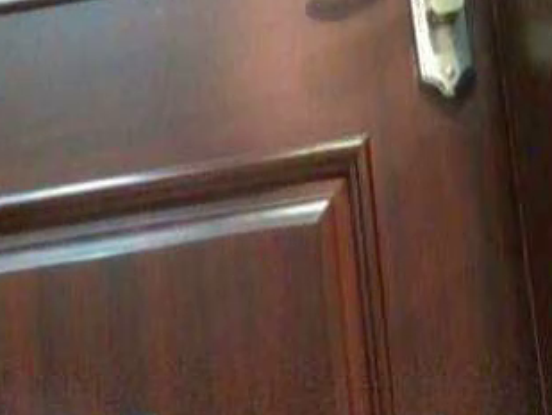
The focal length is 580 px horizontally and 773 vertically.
Straight-line distance, the door panels @ column 102, row 322 to the surface at column 506, row 59: 35.5 centimetres.
The image puts the surface at column 535, row 104 at a depth of 42.2 centimetres.
In camera coordinates, the door panels @ column 102, row 322 have a depth of 46.8 centimetres.
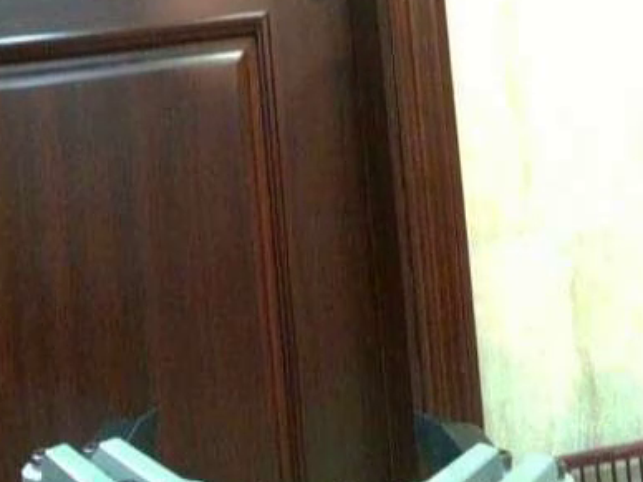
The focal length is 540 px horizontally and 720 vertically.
Straight-line distance, the surface at column 267, row 419 to the surface at column 199, row 154: 27.4 centimetres.
The image puts the surface at column 115, row 81 at a depth of 66.7 centimetres.
In camera coordinates, the surface at column 247, row 9 has a depth of 70.7 centimetres.
